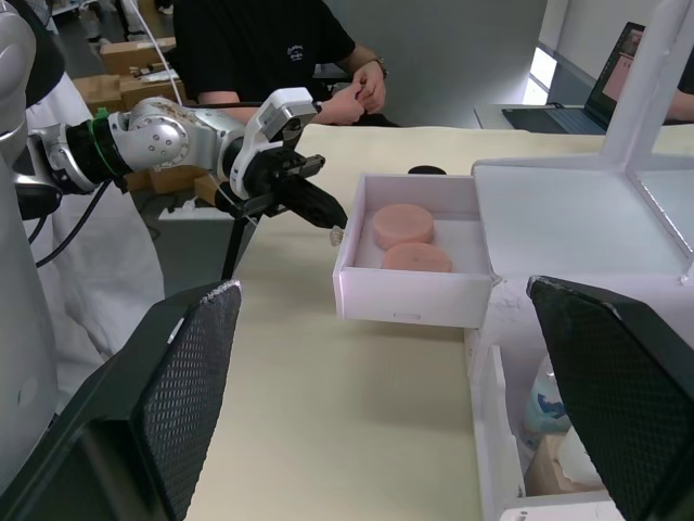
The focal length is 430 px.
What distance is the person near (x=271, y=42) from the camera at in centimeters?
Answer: about 103.1 cm
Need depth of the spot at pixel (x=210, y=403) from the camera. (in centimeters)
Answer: about 8.1 cm
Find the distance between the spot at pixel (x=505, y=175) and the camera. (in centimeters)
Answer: about 36.8 cm
